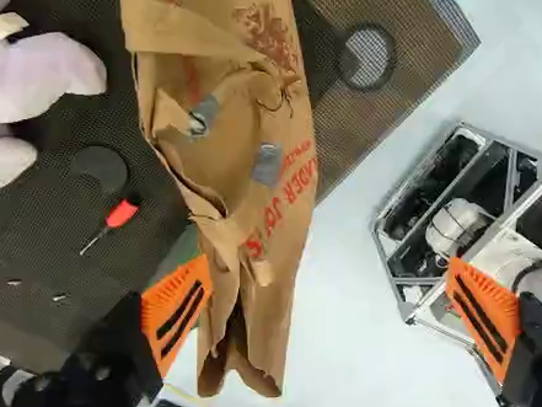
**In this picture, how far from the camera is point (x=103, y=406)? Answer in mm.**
About 106 millimetres.

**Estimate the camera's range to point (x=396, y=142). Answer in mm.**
About 1072 millimetres.

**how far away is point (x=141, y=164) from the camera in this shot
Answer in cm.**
About 51.3 centimetres.

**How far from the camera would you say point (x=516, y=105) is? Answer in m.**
About 0.953 metres.

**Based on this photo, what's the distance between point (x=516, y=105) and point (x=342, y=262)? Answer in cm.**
About 96.3 centimetres.

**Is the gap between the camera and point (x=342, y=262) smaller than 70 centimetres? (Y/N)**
N.

